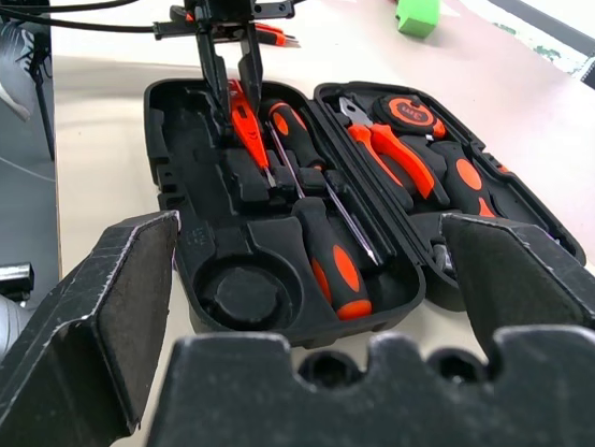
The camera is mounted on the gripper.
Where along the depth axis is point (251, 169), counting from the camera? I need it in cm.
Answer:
30.0 centimeters.
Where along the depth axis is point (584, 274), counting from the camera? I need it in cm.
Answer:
6.4 centimeters.
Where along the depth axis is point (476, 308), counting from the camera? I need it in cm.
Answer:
8.7 centimeters.
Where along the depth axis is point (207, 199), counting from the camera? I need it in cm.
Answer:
28.3 centimeters.
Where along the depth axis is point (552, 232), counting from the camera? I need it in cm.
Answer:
33.2 centimeters.
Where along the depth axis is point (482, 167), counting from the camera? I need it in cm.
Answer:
37.5 centimeters.
